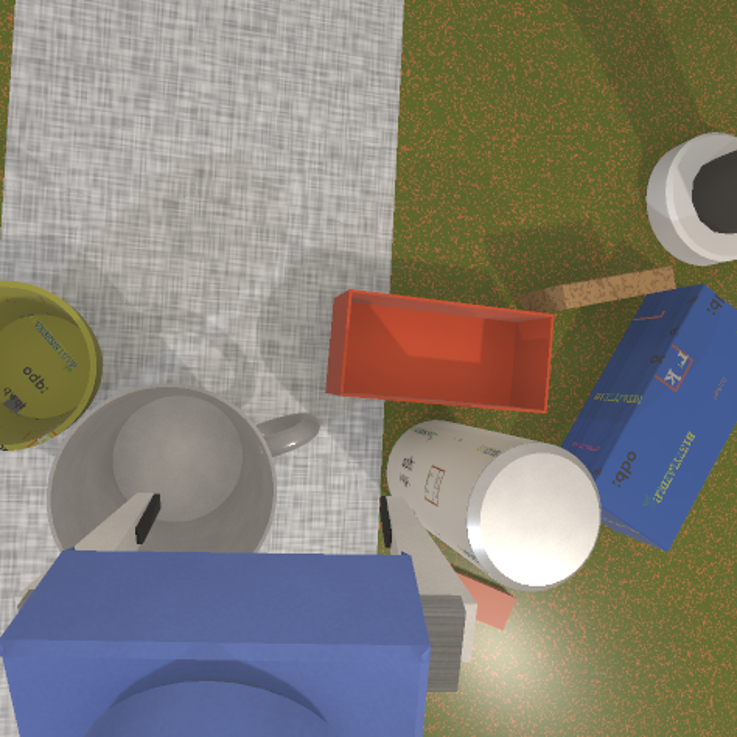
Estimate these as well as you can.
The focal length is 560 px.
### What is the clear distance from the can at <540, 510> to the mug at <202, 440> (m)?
0.061

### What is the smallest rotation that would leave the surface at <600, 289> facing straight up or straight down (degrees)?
0

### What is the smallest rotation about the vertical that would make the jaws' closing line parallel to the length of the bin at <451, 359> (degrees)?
5

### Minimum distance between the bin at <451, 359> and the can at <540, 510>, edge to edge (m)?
0.011

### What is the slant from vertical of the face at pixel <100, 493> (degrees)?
5

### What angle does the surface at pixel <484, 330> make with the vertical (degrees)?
90

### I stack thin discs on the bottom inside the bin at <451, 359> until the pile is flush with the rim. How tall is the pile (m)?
0.040

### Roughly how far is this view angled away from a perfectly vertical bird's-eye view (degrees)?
16

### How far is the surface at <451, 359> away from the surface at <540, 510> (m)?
0.139

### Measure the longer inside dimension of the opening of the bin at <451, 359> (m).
0.124

